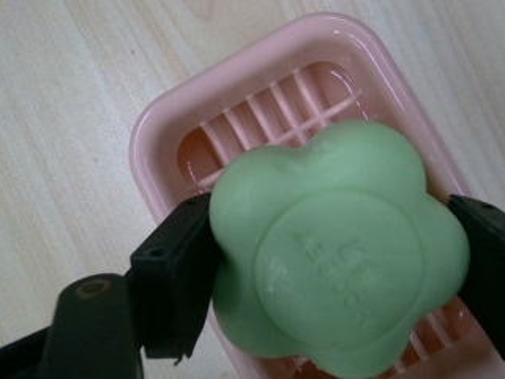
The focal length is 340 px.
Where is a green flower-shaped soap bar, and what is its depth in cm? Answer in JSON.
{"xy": [344, 247], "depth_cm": 6.5}
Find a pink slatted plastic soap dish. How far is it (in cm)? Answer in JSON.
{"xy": [314, 76], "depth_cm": 11.1}
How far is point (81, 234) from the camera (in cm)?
13.5
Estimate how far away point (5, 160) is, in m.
0.136
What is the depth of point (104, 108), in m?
0.134
